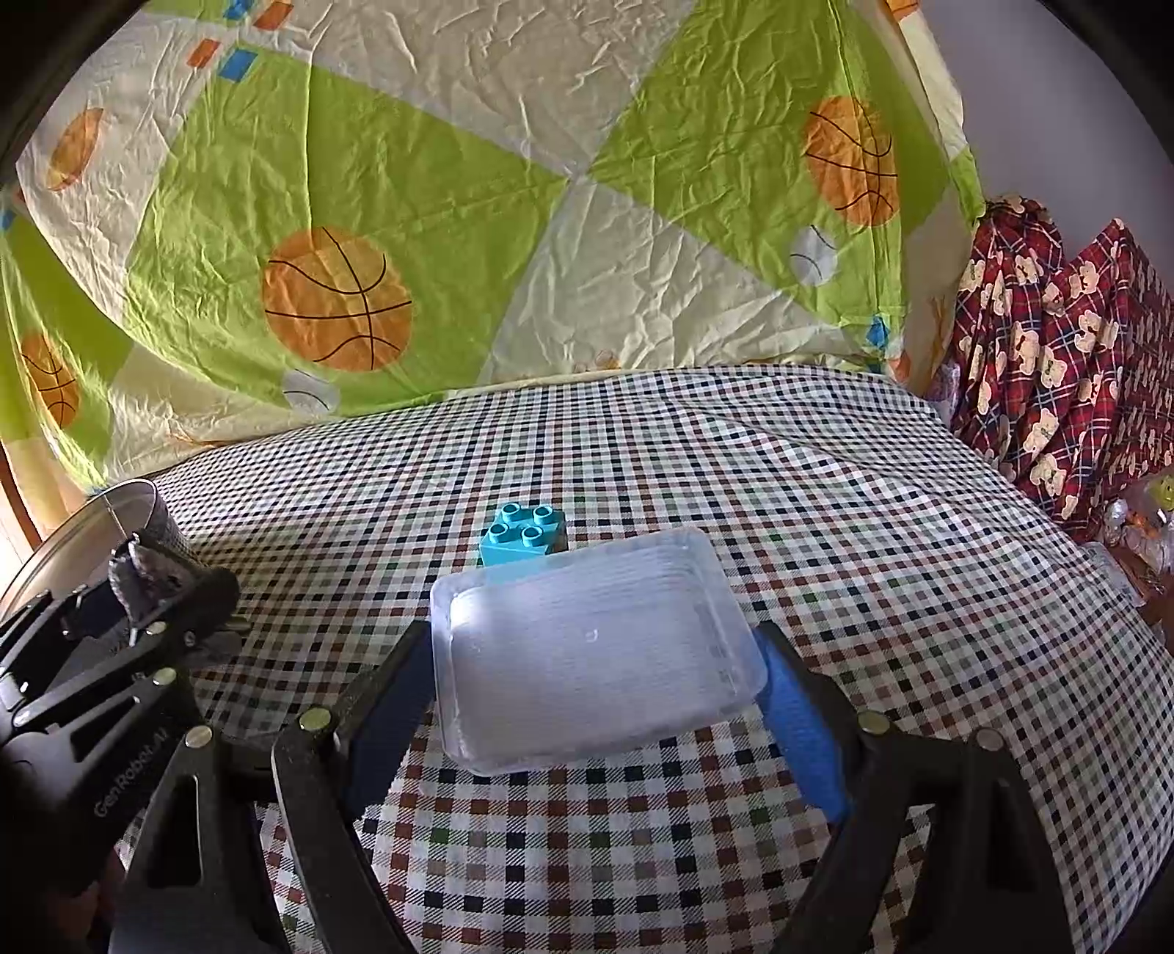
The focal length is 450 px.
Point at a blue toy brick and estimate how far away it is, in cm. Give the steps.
Location: (519, 531)
Edges: (481, 537), (564, 522)
Span in pixels = sqrt((564 - 481)^2 + (537 - 522)^2) = 84 px
Actual span: about 3.8 cm
Depth = focal length * actual span / span in pixels = 450 * 3.8 / 84 = 20.4 cm
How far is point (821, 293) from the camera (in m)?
0.407
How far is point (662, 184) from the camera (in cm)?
33.8
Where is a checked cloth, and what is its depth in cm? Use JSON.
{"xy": [910, 574], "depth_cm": 20.6}
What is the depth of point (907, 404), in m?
0.385
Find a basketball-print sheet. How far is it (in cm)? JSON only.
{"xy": [283, 213], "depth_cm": 27.7}
